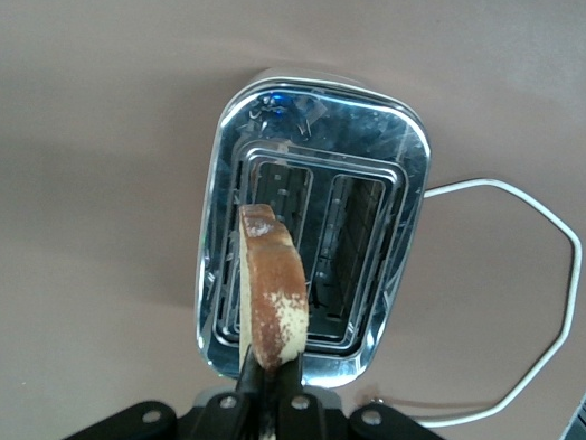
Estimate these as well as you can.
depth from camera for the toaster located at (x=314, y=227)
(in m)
0.315 metres
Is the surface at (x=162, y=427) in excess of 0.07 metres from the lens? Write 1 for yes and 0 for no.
1
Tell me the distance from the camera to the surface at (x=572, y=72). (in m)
0.450 metres
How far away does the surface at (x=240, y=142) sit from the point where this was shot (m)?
0.287 metres
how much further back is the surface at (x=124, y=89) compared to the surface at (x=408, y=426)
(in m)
0.337 metres
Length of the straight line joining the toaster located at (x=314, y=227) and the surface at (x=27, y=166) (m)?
0.345 metres
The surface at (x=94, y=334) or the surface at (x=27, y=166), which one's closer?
The surface at (x=27, y=166)
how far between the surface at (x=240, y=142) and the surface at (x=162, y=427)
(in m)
0.206 metres
